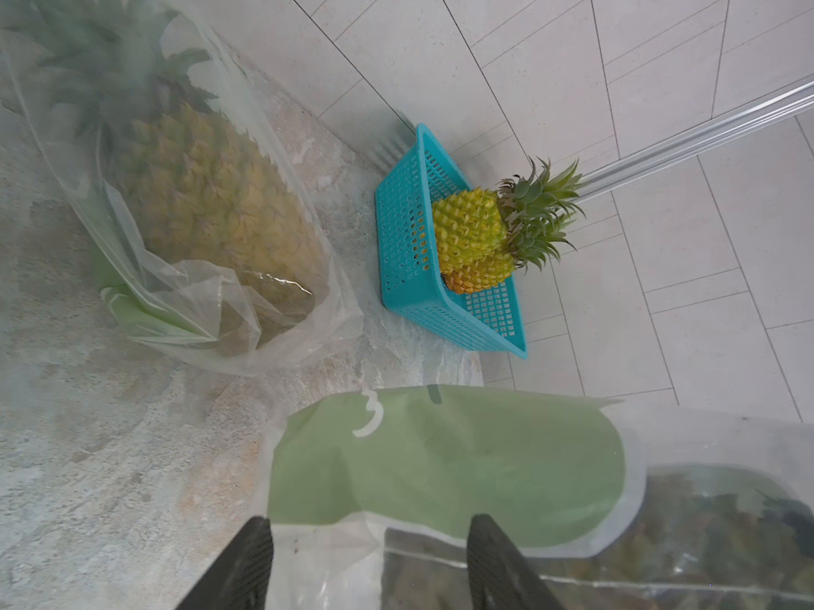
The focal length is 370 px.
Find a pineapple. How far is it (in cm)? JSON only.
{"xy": [535, 205], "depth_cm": 52.0}
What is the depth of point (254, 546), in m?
0.081
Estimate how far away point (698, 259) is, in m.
0.620
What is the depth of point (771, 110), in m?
0.574
